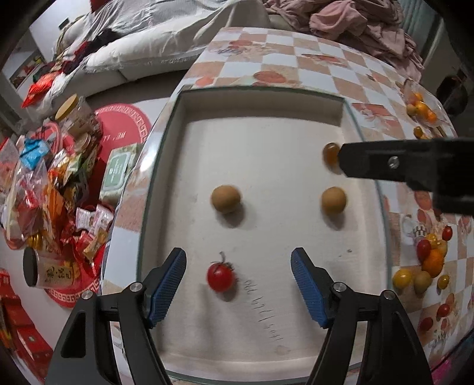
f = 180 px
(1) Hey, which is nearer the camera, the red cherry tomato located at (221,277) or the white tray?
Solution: red cherry tomato
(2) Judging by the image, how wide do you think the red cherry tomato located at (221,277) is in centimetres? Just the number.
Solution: 2.1
